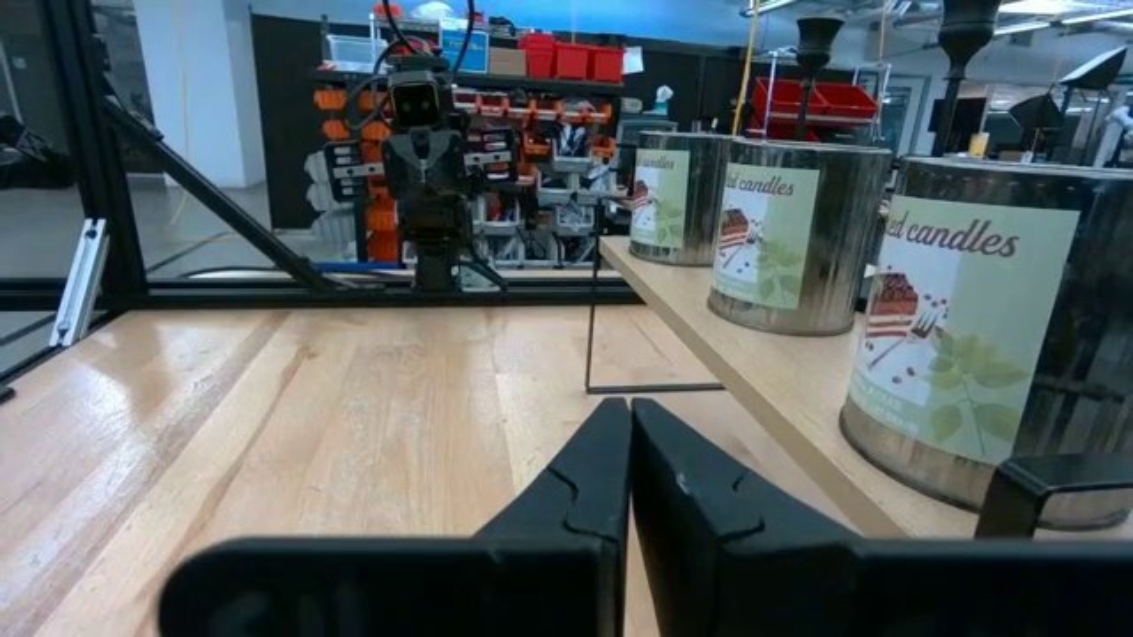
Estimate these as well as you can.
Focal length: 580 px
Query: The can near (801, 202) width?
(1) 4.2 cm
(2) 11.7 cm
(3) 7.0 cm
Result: 3
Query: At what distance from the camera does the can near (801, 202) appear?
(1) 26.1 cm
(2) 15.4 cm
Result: 1
